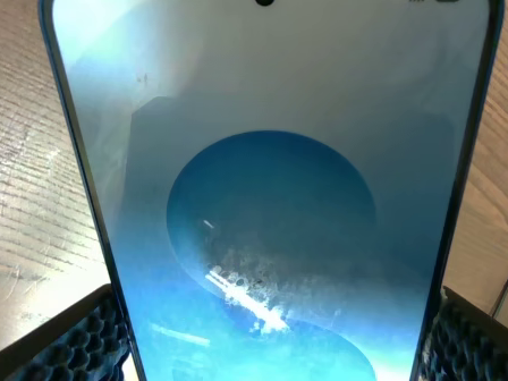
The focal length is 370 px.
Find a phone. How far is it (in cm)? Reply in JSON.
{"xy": [271, 92], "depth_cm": 6.5}
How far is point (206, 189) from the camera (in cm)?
7.3
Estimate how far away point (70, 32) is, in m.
0.062
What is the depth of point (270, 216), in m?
0.075
